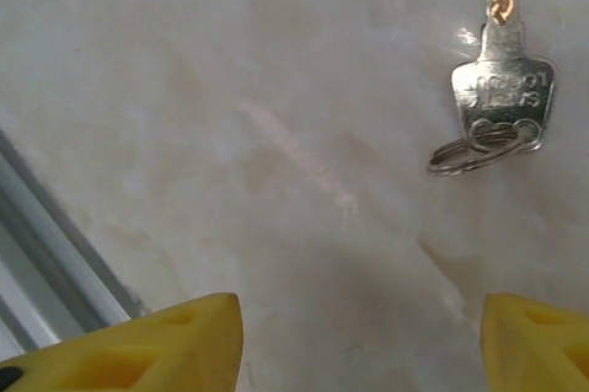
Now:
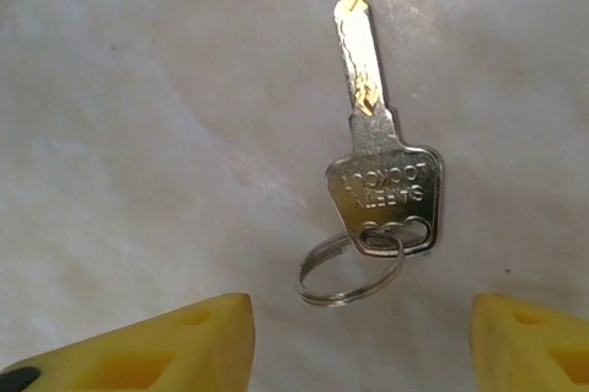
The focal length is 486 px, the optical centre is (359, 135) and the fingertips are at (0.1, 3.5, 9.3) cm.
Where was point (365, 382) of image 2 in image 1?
[424, 230]
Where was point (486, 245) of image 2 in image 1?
[580, 132]
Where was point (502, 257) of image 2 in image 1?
out of view
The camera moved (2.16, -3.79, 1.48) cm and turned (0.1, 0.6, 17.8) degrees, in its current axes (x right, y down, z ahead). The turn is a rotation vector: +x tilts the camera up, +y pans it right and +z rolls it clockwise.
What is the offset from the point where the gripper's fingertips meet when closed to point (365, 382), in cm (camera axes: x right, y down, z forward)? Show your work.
In image 1: (424, 230)
Lens distortion: small
Corrected for the turn = (424, 230) rotated by (-0.1, -0.6, -17.8) degrees = (445, 207)
Parallax in y = 207 − 382 = -175 px
Pixels from centre = 207 − 135 = 72 px
Depth = (focal length × move down − pixels from centre × move ahead) / parallax = (486 × (-3.79) − 72 × 1.48) / (-175) = (-1841.94 − 106.56) / (-175) = -1948.5 / (-175) = 11.1 cm
Right of the camera = (x − centre x) × depth / focal length = (365 − 359) × 11.1 / 486 = 0.1 cm
Down from the camera = (y − centre y) × depth / focal length = (382 − 135) × 11.1 / 486 = 5.6 cm
Offset = (right, down, depth) − fingertips = (0.1, 5.6, 11.1) − (0.1, 3.5, 9.3) = (0.0, 2.1, 1.8) cm
Between the fingers? no
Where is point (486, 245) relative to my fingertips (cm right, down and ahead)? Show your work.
In image 1: (580, 132)
Lens distortion: small
Corrected for the turn = (580, 132) rotated by (-0.1, -0.6, -17.8) degrees = (563, 67)
Parallax in y = 67 − 245 = -178 px
Pixels from centre = 67 − 135 = -68 px
Depth = (focal length × move down − pixels from centre × move ahead) / parallax = (486 × (-3.79) − (-68) × 1.48) / (-178) = (-1841.94 − (-100.64)) / (-178) = -1741.3 / (-178) = 9.8 cm
Right of the camera = (x − centre x) × depth / focal length = (486 − 359) × 9.8 / 486 = 2.6 cm
Down from the camera = (y − centre y) × depth / focal length = (245 − 135) × 9.8 / 486 = 2.2 cm
Offset = (right, down, depth) − fingertips = (2.6, 2.2, 9.8) − (0.1, 3.5, 9.3) = (2.5, -1.3, 0.5) cm
Between the fingers? maybe
